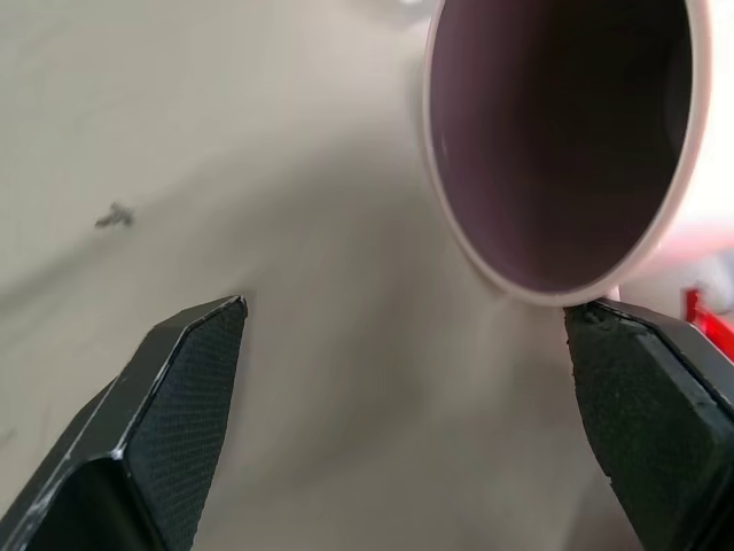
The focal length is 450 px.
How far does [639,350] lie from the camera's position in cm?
7.1

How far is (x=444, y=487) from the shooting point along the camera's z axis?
0.315 feet

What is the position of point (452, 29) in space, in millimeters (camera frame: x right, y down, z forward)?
(22, -59, 107)

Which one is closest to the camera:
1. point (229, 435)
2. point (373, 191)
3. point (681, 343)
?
point (681, 343)

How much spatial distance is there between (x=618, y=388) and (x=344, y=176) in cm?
8.4

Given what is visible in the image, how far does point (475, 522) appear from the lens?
94 mm

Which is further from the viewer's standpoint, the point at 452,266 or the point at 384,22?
the point at 384,22

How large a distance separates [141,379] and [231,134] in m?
0.083

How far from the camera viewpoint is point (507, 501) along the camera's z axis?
9.6 cm

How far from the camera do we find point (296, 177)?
125mm

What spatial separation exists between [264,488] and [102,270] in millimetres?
62

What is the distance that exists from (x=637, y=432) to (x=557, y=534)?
38 millimetres

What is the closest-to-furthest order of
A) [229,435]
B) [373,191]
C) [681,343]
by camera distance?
[681,343], [229,435], [373,191]

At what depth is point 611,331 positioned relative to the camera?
7.9 centimetres

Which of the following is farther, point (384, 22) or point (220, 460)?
point (384, 22)

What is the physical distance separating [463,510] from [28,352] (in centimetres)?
9.7

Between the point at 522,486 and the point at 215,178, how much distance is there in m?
0.106

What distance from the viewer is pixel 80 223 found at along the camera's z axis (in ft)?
0.357

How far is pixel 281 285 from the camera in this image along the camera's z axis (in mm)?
111

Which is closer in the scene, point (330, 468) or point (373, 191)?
point (330, 468)

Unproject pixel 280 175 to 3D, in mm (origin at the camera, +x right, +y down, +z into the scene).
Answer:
(-22, -28, 124)

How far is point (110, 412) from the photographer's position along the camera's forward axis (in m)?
0.061

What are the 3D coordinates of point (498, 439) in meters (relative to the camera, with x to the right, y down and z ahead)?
(0.031, 0.037, 0.101)
